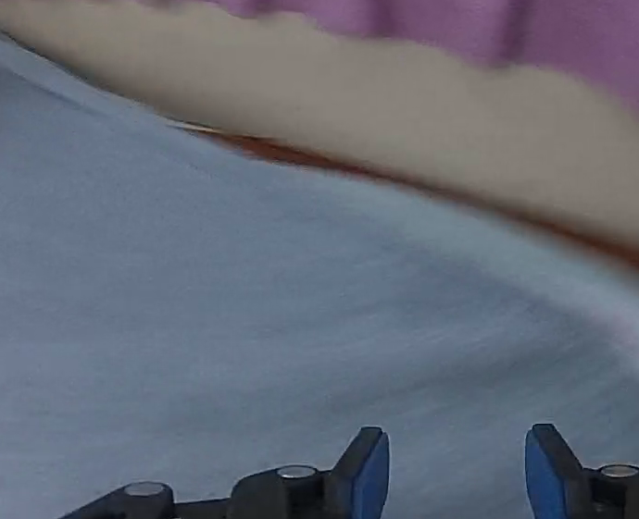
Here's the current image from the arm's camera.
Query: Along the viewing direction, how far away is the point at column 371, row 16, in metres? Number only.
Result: 0.258
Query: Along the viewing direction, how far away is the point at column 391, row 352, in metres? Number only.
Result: 0.252
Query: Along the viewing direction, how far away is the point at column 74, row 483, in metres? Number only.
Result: 0.225
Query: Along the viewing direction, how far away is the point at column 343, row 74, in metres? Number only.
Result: 0.290
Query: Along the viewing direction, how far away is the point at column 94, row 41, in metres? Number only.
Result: 0.358
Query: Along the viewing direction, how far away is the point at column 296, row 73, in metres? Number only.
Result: 0.303
